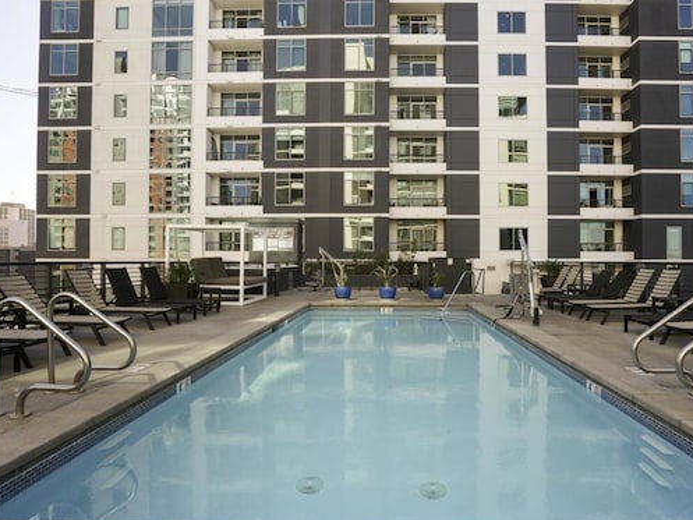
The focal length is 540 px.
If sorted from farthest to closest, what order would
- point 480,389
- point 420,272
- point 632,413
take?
point 420,272, point 480,389, point 632,413

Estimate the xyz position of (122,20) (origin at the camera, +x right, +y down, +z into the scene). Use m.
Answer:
(-12.93, -13.89, 31.96)

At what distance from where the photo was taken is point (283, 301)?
1648 centimetres

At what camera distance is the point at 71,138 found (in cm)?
3211

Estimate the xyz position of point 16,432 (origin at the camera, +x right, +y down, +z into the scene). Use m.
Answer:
(-2.38, 1.25, 4.10)

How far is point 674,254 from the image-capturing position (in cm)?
2819

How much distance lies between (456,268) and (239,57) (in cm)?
2073

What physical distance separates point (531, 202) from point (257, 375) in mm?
25341

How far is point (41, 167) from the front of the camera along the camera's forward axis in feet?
106

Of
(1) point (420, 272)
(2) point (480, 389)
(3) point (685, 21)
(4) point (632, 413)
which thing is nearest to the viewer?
(4) point (632, 413)

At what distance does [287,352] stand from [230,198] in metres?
23.9

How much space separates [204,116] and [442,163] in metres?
13.7

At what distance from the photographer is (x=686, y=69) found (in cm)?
2833

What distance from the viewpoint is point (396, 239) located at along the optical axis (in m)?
30.8

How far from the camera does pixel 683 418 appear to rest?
4.17m

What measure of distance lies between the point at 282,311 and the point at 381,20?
21720mm

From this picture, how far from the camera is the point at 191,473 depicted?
419cm

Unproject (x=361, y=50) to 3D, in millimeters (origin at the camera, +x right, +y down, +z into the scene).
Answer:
(868, -11509, 29446)

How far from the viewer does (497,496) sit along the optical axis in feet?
12.3

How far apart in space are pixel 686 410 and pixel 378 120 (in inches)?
1036

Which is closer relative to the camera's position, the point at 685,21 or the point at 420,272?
the point at 420,272

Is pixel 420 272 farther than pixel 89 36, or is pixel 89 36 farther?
pixel 89 36

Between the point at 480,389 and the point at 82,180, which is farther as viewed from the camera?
the point at 82,180
